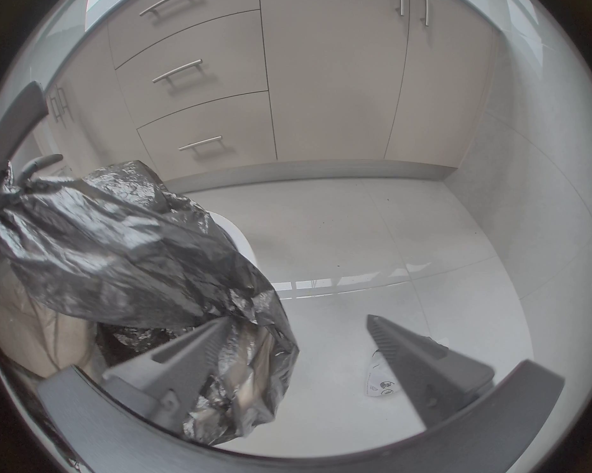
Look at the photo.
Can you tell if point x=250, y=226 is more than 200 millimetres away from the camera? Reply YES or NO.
YES.

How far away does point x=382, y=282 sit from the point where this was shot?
365 millimetres.

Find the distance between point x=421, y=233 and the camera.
446 millimetres.

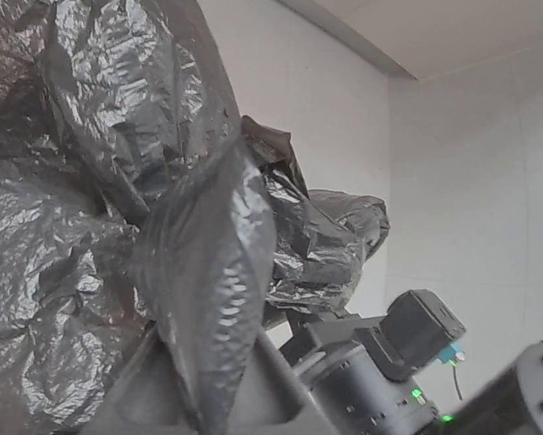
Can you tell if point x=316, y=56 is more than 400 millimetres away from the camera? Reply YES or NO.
YES.

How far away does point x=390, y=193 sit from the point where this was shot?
1056 millimetres.

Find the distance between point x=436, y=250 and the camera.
941 millimetres.

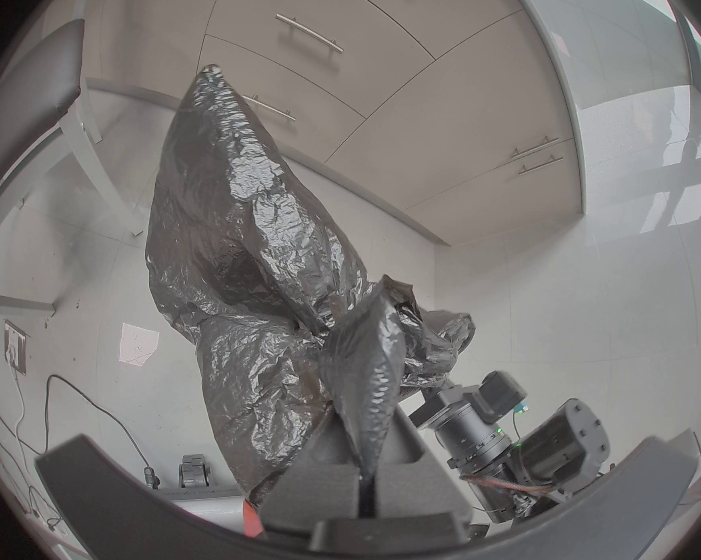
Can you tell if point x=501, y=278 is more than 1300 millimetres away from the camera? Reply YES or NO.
NO.

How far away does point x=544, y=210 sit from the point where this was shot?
595 millimetres.

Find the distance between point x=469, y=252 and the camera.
931 millimetres.

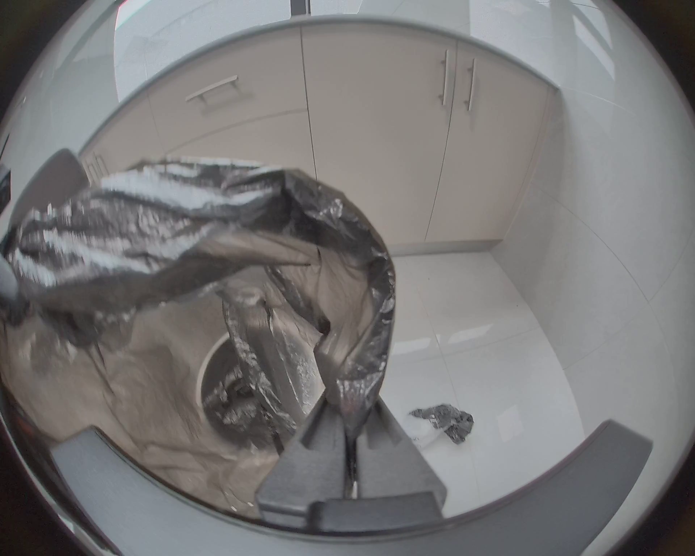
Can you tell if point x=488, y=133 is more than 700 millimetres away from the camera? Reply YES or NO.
NO.

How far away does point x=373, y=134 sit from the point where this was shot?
403 millimetres.

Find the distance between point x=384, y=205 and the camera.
560 millimetres.

